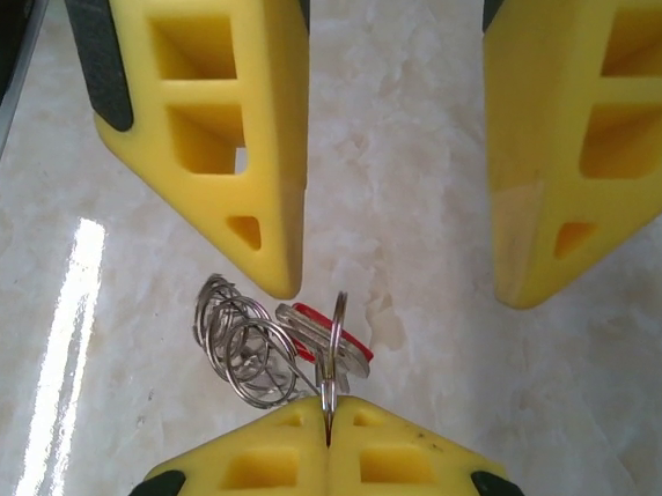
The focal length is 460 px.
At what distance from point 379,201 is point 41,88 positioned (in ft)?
0.898

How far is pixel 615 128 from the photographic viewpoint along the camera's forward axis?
0.068 m

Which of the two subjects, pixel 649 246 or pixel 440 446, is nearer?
pixel 440 446

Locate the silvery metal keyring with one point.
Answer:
(236, 342)

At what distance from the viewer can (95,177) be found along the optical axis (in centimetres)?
32.6

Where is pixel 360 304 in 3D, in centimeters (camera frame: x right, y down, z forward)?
(2.1, 4.0, 32.1)

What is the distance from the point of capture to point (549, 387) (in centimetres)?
31.9

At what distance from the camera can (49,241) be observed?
30.5 centimetres

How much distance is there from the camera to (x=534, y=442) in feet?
1.000

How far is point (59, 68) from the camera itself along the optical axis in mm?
353

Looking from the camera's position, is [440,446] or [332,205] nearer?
[440,446]

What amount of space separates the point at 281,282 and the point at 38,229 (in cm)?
30.1

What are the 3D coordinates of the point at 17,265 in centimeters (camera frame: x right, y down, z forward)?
(-20.7, 1.1, 29.7)

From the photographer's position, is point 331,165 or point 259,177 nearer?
point 259,177

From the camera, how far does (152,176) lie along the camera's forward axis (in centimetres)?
6.7

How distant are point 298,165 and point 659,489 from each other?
1.196ft

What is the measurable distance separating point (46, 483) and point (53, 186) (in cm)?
19.2

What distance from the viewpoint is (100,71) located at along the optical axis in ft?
0.201
